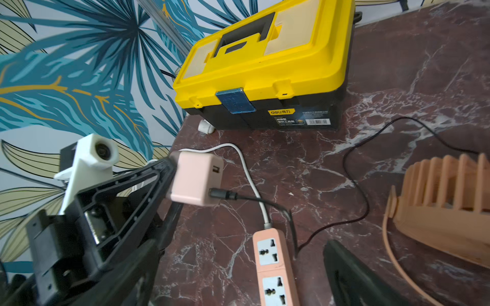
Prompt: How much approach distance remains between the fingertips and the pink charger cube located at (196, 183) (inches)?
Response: About 2.0 in

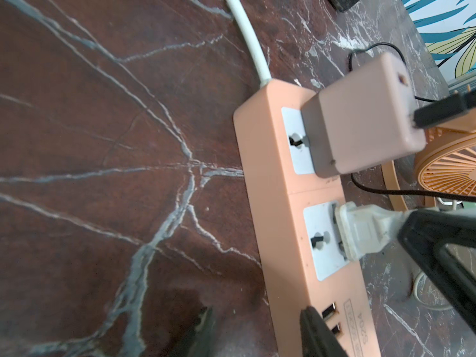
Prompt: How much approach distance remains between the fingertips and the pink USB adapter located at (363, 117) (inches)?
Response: About 1.4 in

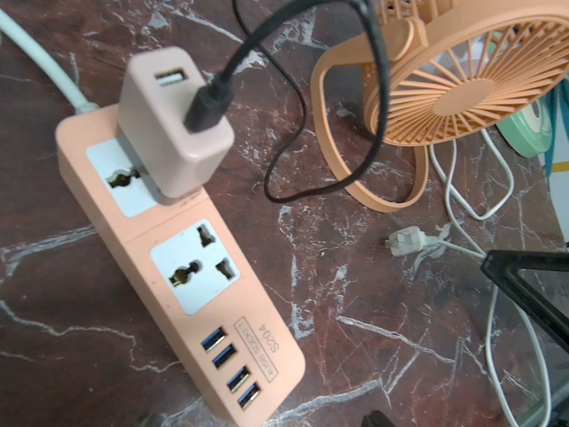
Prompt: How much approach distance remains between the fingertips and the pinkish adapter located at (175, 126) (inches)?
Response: About 2.0 in

